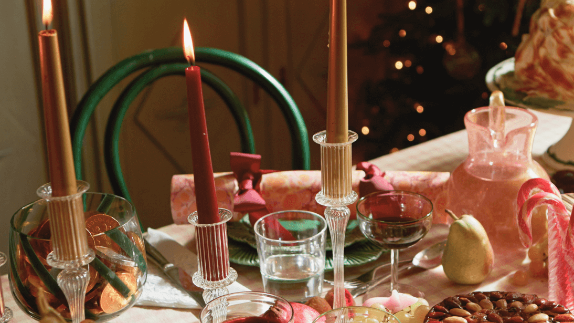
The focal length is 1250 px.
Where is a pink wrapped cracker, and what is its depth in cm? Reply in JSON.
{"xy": [305, 190], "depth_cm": 165.2}
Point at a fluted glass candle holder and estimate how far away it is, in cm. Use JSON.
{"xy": [212, 290], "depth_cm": 128.9}
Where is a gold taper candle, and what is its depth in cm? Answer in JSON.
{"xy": [337, 60], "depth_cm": 122.3}
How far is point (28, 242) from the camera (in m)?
1.298
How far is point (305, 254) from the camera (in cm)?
146.4
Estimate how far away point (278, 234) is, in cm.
147.4
